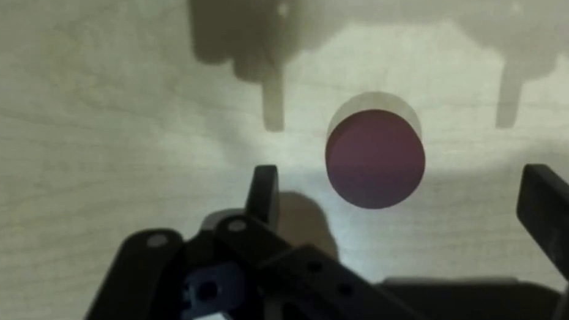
- How far away does the spot at pixel [267, 102] sit from the point where this was shot?
- ~18.0 cm.
- Quick one: depth of the spot at pixel [32, 304]?
- ~22.0 cm.
- Can you tell how far the spot at pixel [372, 295] is from the camera?
- ~8.4 cm.
- camera to the spot at pixel [465, 244] distance pls
- ~20.1 cm.
- In three-dimensional space, how far apart are the spot at pixel [116, 237] and the spot at pixel [187, 10]?
- ~10.4 cm.
- The spot at pixel [116, 237] vs the spot at pixel [158, 7]: is the first one farther from the camera?
- Yes.
- The spot at pixel [187, 10] is less than 8 cm from camera, true?
- No.
